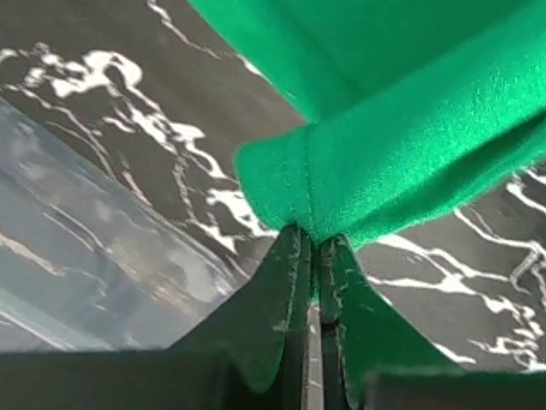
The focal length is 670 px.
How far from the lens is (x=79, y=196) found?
0.838 ft

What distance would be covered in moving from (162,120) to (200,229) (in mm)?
49

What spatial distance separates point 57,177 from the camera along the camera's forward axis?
0.252 metres

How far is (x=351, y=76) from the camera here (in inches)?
7.99

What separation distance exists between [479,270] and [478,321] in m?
0.030

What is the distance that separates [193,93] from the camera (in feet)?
0.724

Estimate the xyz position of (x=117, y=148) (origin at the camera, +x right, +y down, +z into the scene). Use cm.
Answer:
(-5.4, -2.0, 24.0)

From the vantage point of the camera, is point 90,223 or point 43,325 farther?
point 43,325

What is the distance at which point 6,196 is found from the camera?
261 millimetres

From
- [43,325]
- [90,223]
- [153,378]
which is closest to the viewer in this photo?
[153,378]

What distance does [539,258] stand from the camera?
0.804 feet

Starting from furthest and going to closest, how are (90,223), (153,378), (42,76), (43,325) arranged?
1. (43,325)
2. (90,223)
3. (42,76)
4. (153,378)

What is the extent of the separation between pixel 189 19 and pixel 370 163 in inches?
3.48

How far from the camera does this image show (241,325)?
3.54 inches

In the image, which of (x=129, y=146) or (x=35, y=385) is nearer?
(x=35, y=385)

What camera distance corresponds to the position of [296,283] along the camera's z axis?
0.349ft

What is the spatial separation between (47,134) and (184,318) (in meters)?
0.097

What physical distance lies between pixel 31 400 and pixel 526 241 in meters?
0.232

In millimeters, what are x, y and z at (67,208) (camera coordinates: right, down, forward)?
(-77, 1, 260)

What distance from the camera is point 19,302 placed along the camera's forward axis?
0.302m

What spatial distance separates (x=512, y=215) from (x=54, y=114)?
6.47 inches

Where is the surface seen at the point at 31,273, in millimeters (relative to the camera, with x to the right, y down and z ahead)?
(-99, 28, 288)

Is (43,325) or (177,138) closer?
(177,138)
